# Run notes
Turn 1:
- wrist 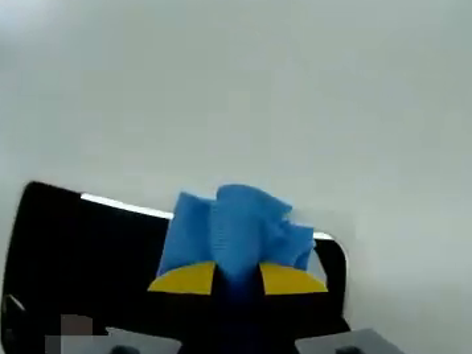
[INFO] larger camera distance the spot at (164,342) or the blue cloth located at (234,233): The blue cloth located at (234,233).
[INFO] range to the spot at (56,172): 7.0 inches.
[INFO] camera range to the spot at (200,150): 6.5 inches.
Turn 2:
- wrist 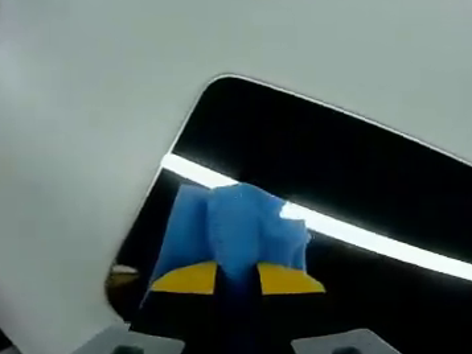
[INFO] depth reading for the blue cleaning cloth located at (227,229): 4.5 inches.
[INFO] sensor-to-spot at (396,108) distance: 6.0 inches.
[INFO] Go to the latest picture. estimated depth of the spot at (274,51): 6.8 inches.
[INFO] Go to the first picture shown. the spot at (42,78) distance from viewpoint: 8.7 inches.
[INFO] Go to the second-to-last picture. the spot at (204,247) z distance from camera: 4.5 inches.
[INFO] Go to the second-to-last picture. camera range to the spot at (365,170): 5.7 inches.
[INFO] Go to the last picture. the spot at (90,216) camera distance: 6.0 inches.
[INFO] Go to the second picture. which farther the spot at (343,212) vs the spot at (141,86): The spot at (141,86).
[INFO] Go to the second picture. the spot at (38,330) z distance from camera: 5.3 inches.
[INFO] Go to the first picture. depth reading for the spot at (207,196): 6.1 inches.
